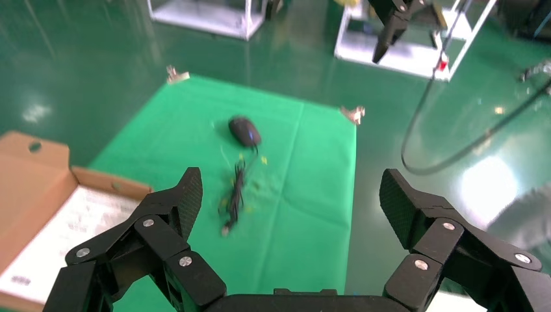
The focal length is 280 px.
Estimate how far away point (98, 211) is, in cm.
58.2
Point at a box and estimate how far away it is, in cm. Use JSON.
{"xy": [64, 201], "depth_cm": 58.9}
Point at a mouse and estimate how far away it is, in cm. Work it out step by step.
Pixel: (243, 130)
Endpoints: (231, 118), (257, 144)
Size in the image = sqrt((257 - 231)^2 + (144 - 118)^2) = 37 px
Physical size: about 9.8 cm
Distance = focal length * physical size / size in the image = 280 * 9.8 / 37 = 74.2 cm
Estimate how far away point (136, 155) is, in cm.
68.8
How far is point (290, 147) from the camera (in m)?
0.75
